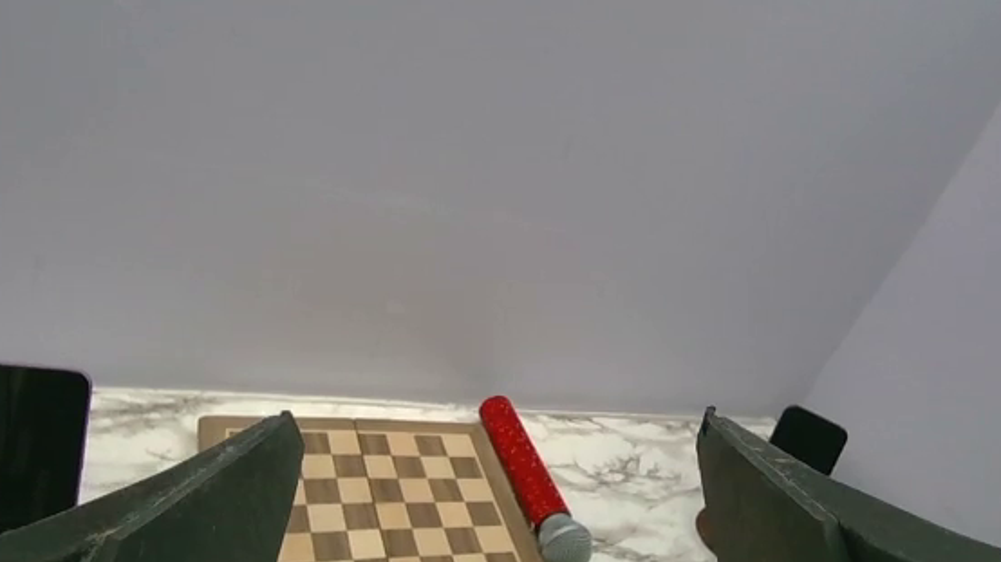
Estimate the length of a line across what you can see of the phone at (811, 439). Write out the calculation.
Real span ≈ 7.3 cm
Edges: (777, 422), (840, 454)
Span in the image = √((840 − 777)² + (454 − 422)²) = 71 px
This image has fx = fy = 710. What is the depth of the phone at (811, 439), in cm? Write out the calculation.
Depth = focal length × real span / span in the image = 710 × 7.3 / 71 = 73.0 cm
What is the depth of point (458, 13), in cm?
58.7
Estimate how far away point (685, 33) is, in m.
0.67
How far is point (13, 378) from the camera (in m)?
0.42
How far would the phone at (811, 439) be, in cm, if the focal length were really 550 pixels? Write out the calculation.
Depth = focal length × real span / span in the image = 550 × 7.3 / 71 = 56.5 cm
